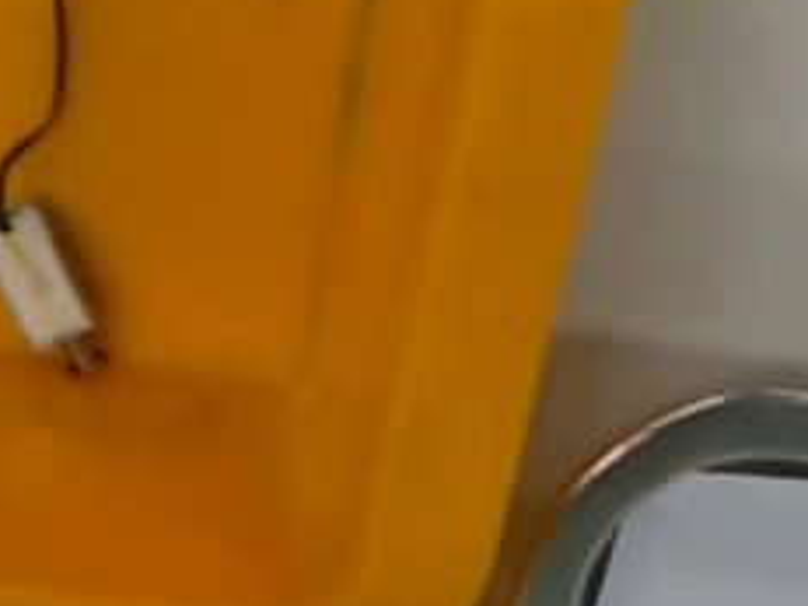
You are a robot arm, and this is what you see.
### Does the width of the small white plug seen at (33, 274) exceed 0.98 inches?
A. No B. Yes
A.

